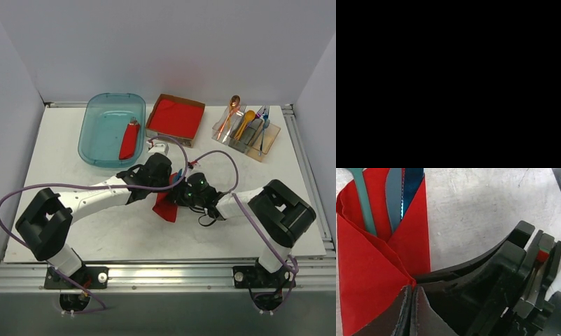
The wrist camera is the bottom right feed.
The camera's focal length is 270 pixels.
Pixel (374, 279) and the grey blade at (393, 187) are 8.5 cm apart.
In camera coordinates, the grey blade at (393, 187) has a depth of 22.0 cm.
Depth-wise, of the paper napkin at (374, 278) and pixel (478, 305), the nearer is pixel (478, 305).
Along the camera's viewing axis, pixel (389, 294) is 17.2 cm out.
